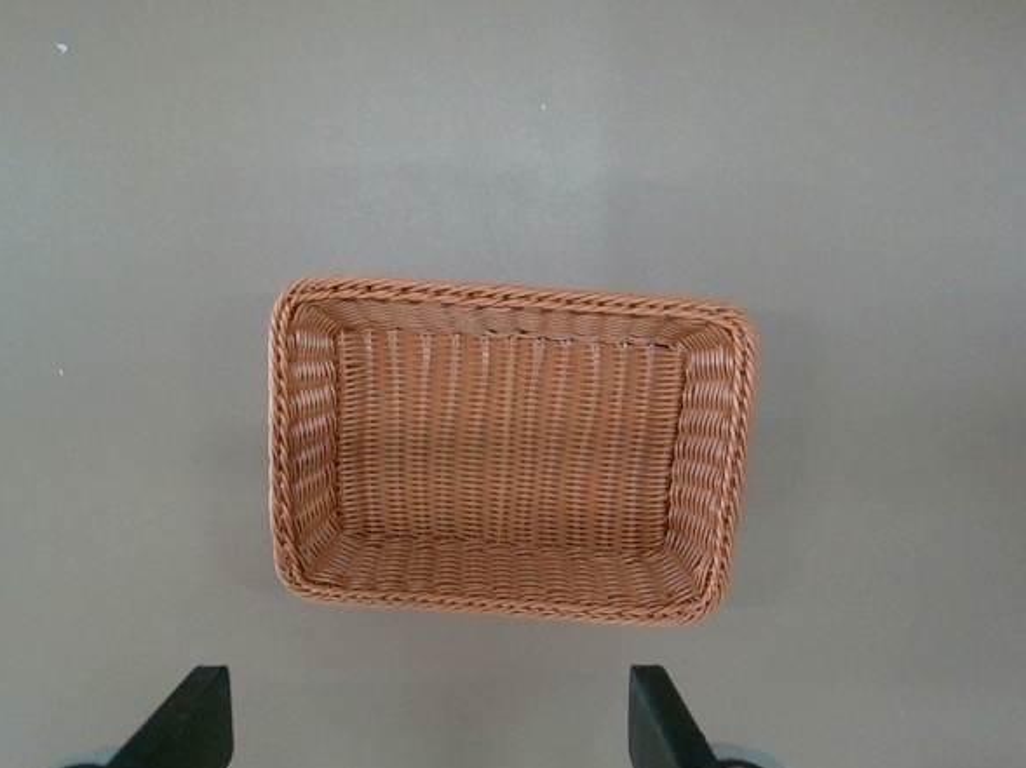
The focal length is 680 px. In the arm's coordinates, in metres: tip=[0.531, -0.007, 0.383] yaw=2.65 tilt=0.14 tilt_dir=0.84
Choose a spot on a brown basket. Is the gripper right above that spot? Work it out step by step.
Brown basket: pixel (493, 448)
Where the gripper would land: (477, 395)
Error right in the image ≈ 0.013 m
Error up in the image ≈ -0.043 m
Image right, in the arm's axes = (cos(yaw), sin(yaw)) = (cos(2.65), sin(2.65)) = (-0.882, 0.472)
Image up, in the arm's axes = (-sin(yaw), cos(yaw)) = (-0.472, -0.882)
Move = error right × image right + error up × image up = 0.013 × (-0.882, 0.472) + (-0.043) × (-0.472, -0.882) = (0.009, 0.044) m
Target = tip + move = (0.531, -0.007) + (0.009, 0.044) = (0.540, 0.037) m
Length of the move = √(0.009² + 0.044²) = 0.045 m
Lined up (within 0.02 m)? 0.045 ≥ 0.02, so no
